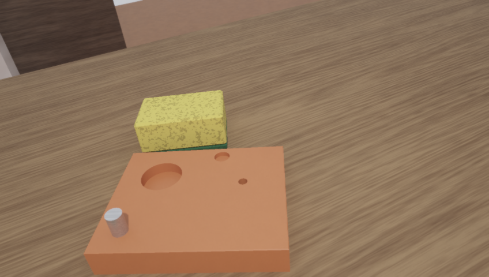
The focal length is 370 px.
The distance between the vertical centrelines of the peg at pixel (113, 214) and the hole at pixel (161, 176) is 6 cm.
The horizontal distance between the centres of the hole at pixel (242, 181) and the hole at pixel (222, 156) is 4 cm.
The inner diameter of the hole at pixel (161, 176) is 3 cm.
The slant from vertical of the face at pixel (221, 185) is 90°.
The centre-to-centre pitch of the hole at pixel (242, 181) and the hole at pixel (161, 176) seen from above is 7 cm.
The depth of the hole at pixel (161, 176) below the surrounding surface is 1 cm.
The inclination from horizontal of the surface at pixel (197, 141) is 90°.
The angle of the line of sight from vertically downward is 56°.
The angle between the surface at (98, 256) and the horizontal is 89°.
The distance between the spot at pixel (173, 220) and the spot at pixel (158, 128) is 11 cm.
